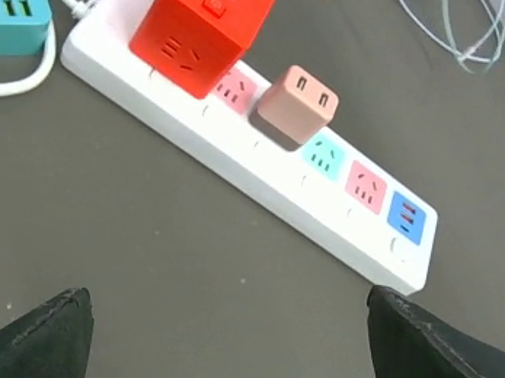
TCP to the red block plug located at (211, 7) along tool axis = 8.7 in
the white power strip along-axis distance ahead of gripper = 7.8 in
the red block plug located at (211, 7) left/right of gripper = left
